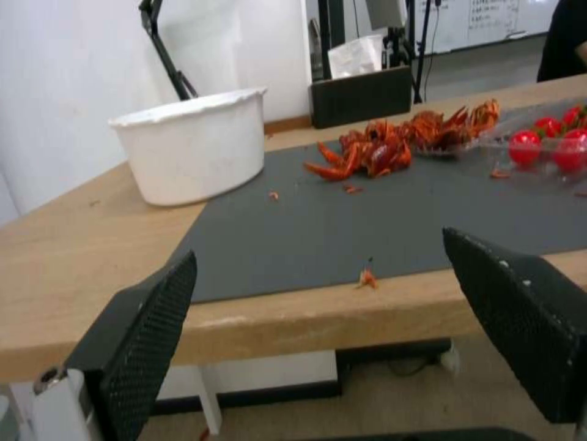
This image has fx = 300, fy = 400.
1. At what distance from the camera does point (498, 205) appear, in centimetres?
25.9 centimetres
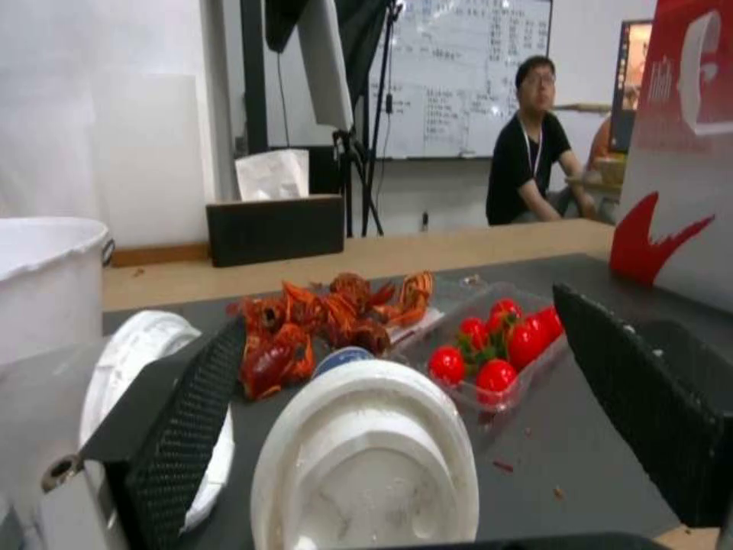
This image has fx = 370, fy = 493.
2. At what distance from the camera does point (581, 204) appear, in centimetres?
168.1 centimetres
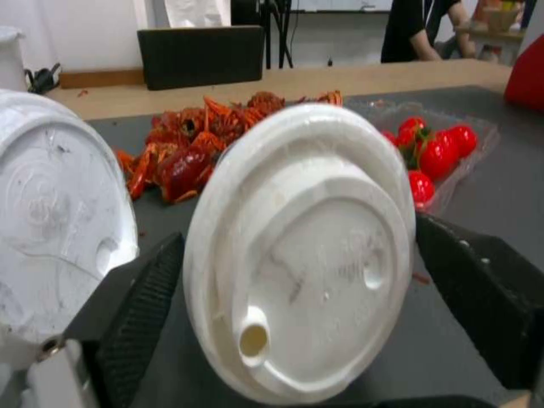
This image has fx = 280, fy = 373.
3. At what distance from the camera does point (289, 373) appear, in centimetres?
10.0 centimetres
